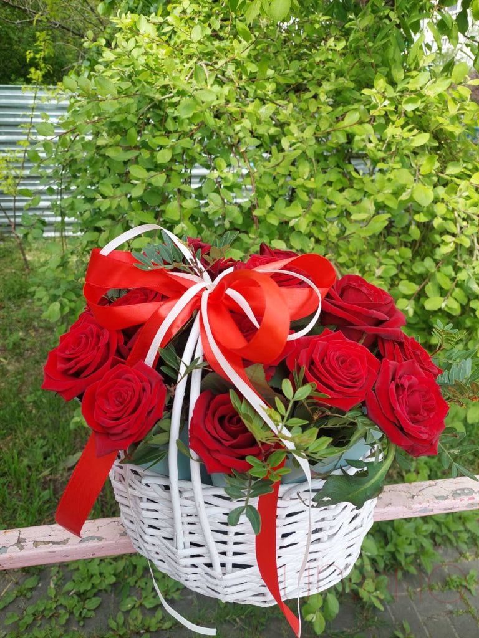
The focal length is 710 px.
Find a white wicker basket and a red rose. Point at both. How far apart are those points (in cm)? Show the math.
White wicker basket: pixel (234, 547), depth ≈ 68.6 cm
Red rose: pixel (408, 406), depth ≈ 64.3 cm
Difference across the image ≈ 21.1 cm
Depth difference = 68.6 - 64.3 = 4.3 cm
Total distance = √(difference across the image² + depth difference²) = √(21.1² + 4.3²) = 21.5 cm
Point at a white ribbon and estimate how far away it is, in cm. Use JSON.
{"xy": [228, 371], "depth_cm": 63.6}
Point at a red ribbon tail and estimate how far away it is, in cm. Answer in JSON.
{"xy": [270, 552], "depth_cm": 65.5}
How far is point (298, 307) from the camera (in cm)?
69.0
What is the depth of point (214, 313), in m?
0.678
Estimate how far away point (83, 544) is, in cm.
92.8
